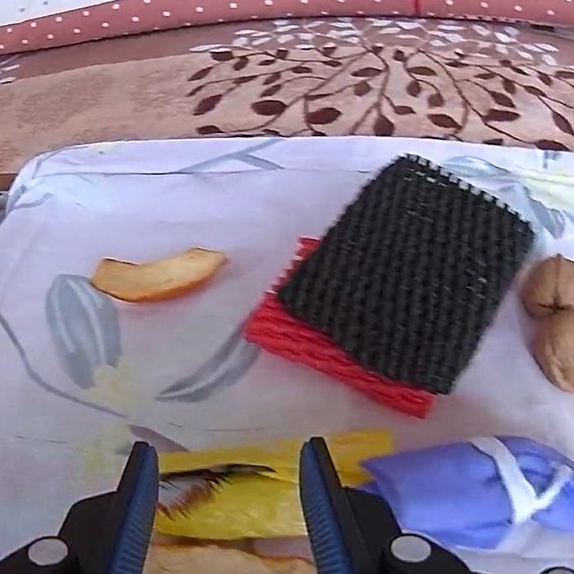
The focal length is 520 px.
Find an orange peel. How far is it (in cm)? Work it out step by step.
Pixel: (159, 276)
Opposite edges: (91, 285), (220, 269)
Size in the image = sqrt((220 - 91)^2 + (285 - 269)^2) = 130 px
Actual size ≈ 6.5 cm
Depth = focal length * actual size / size in the image = 520 * 6.5 / 130 = 26.0 cm
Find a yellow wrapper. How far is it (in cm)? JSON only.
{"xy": [227, 502], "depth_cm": 16.5}
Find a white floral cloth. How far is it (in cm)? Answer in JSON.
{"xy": [1, 386], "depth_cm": 23.9}
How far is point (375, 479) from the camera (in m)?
0.14
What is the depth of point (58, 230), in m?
0.32
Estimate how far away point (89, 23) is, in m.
0.51
